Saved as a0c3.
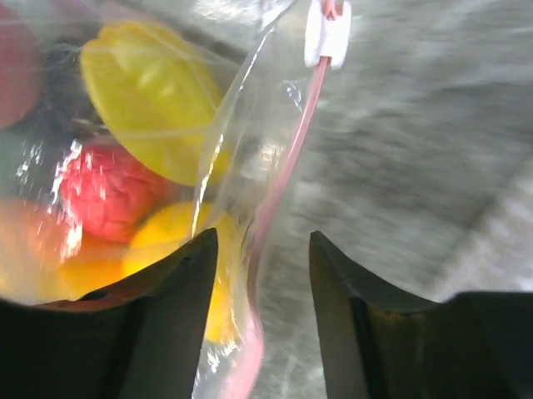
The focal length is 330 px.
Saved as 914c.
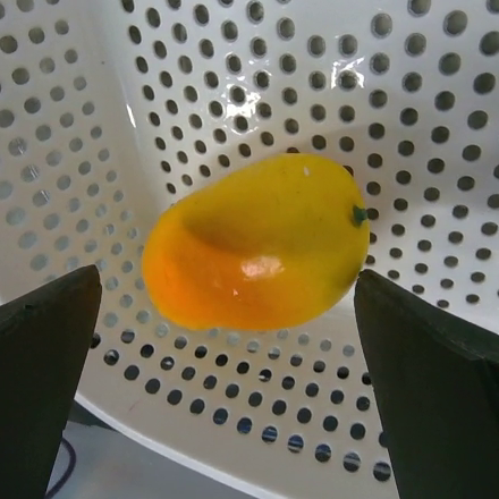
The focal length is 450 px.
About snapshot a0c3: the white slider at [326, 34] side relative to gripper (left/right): right
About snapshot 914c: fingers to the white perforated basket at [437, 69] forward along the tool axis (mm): 48
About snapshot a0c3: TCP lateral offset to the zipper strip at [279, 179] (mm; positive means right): +9
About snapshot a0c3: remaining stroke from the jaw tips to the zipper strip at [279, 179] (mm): 62
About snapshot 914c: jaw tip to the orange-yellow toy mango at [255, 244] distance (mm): 17
